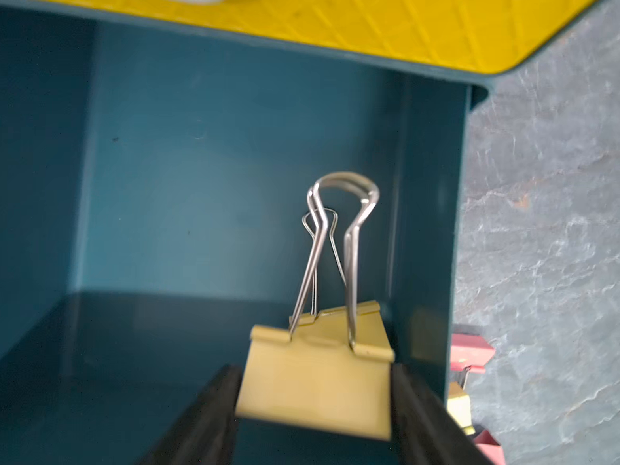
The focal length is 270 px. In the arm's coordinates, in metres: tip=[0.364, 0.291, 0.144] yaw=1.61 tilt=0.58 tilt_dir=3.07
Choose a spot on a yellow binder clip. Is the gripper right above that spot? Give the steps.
Yellow binder clip: pixel (318, 382)
Spot straight below the gripper: (315, 383)
Gap right in the picture ≈ 0.000 m
Gap up in the picture ≈ 0.003 m
Picture right, in the arm's axes = (cos(yaw), sin(yaw)) = (cos(1.61), sin(1.61)) = (-0.039, 0.999)
Picture up, in the arm's axes = (-sin(yaw), cos(yaw)) = (-0.999, -0.039)
Move = gap right × picture right + gap up × picture up = 0.000 × (-0.039, 0.999) + 0.003 × (-0.999, -0.039) = (-0.003, 0.000) m
New position = tip + move = (0.364, 0.291) + (-0.003, 0.000) = (0.361, 0.291) m
Length of the move = √((-0.003)² + 0.000²) = 0.003 m
Lined up (within 0.02 m)? 0.003 < 0.02, so yes
